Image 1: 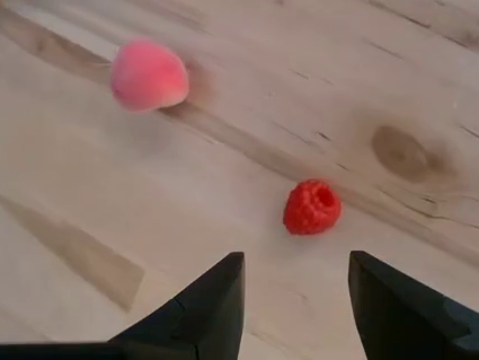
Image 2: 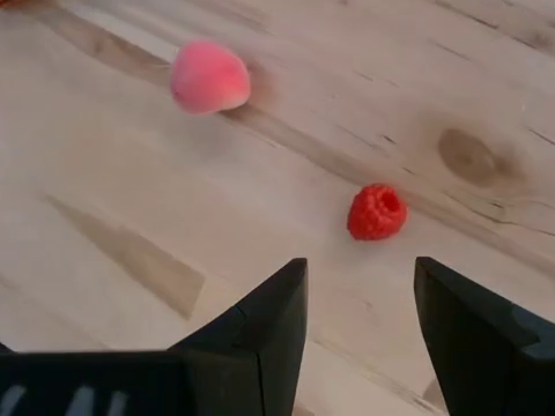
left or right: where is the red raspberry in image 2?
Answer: Right.
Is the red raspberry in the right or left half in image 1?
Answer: Right.
